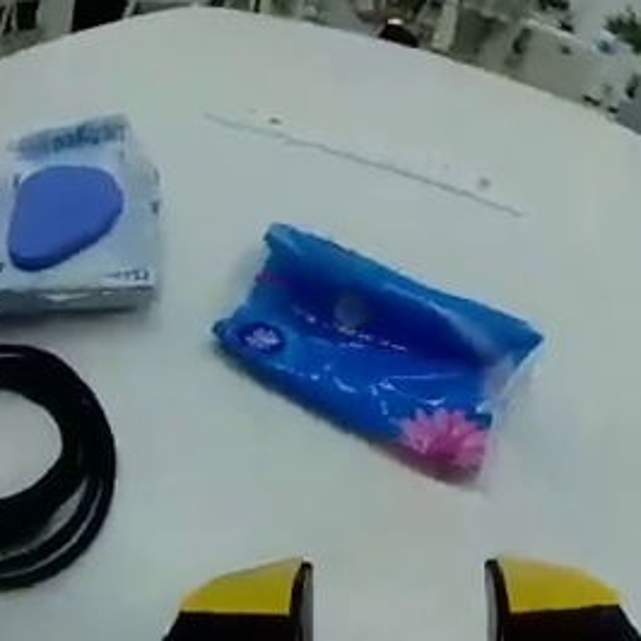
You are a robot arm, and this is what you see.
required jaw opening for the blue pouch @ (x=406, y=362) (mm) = 69
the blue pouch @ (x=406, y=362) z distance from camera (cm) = 22.5
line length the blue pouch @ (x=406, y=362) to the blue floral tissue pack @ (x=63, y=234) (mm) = 203
